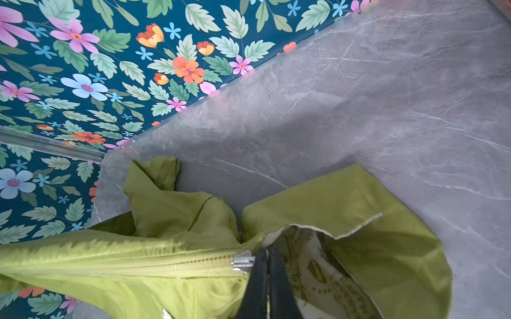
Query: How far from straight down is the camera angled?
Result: 34 degrees.
